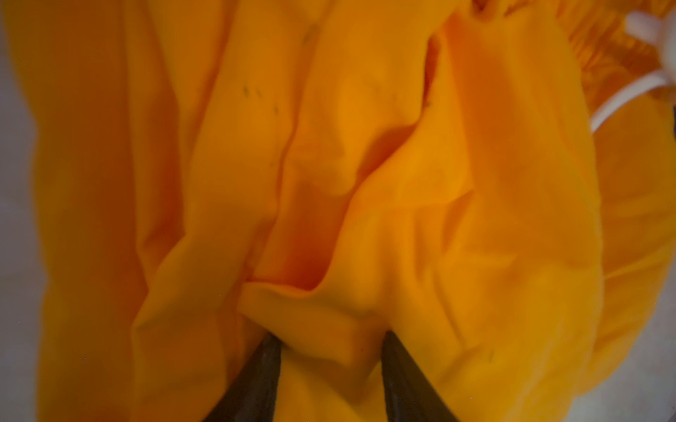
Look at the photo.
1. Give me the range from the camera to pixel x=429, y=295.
About 9.6 centimeters.
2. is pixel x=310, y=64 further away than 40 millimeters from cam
Yes.
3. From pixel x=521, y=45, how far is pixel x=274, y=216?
About 11.6 centimeters.
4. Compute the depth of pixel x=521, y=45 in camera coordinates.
About 9.4 centimeters.
